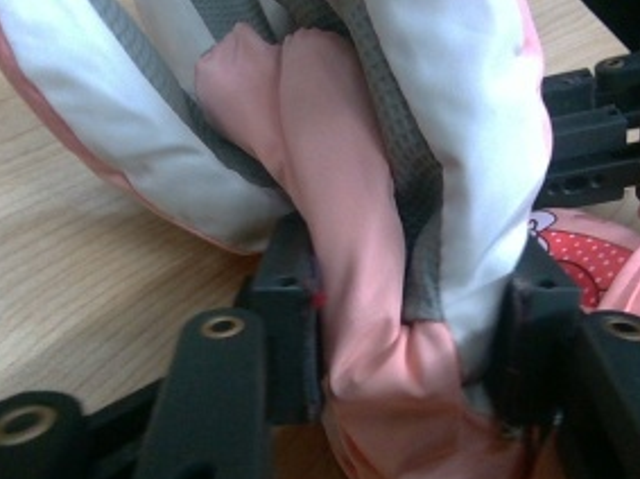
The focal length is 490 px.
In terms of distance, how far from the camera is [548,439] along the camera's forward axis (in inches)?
3.03

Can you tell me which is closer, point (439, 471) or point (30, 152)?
point (439, 471)

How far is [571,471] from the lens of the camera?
0.068 m

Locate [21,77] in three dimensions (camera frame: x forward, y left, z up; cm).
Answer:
(7.3, 4.3, 2.4)

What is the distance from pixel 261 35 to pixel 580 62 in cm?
23.8

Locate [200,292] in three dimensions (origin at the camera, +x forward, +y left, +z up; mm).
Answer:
(119, 28, -13)

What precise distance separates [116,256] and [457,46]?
8.8cm

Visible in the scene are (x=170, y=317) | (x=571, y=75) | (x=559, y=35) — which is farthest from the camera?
(x=559, y=35)

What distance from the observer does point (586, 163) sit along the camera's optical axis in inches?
4.53

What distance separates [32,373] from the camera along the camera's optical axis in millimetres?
99

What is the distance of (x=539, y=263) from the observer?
0.079m

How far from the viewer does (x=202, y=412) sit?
0.056 m

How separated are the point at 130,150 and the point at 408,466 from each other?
0.070m

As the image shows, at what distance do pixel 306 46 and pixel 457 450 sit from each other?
0.071m

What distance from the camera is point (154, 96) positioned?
0.082 meters

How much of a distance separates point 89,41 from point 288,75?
30 mm

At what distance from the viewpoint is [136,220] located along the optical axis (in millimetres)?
121

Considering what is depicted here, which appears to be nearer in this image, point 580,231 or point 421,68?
point 421,68

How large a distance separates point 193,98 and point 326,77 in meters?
0.028

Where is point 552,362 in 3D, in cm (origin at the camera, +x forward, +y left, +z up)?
(7.3, -3.6, -1.9)

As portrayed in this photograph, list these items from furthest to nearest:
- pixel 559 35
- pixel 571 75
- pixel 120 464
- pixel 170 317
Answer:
1. pixel 559 35
2. pixel 571 75
3. pixel 170 317
4. pixel 120 464

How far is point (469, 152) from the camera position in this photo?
68 mm

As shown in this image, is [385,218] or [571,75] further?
[571,75]
